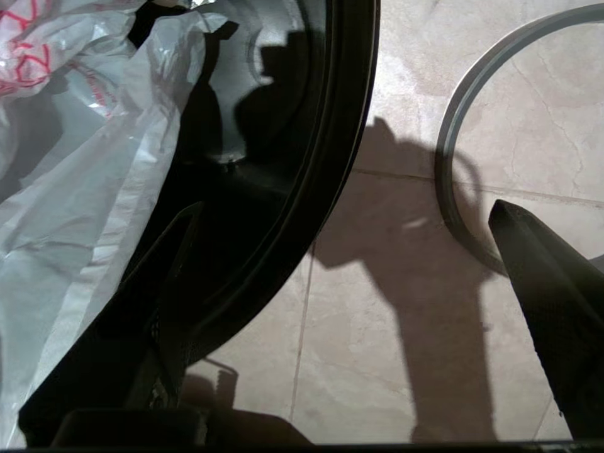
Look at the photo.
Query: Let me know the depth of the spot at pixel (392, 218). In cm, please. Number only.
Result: 39.6
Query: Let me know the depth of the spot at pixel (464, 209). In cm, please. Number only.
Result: 38.6
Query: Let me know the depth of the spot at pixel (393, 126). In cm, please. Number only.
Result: 36.2
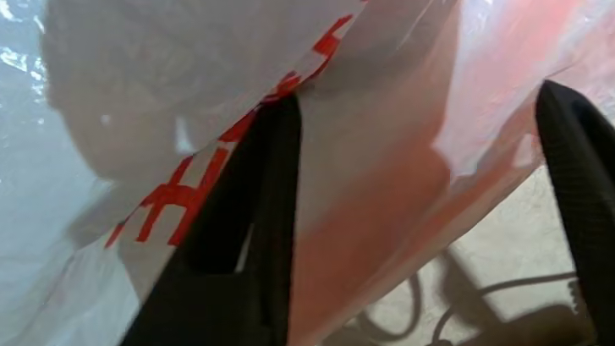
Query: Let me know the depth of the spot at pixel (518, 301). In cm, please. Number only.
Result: 44.1
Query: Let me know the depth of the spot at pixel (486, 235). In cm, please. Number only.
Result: 42.5
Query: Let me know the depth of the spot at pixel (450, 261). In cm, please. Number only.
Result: 43.3
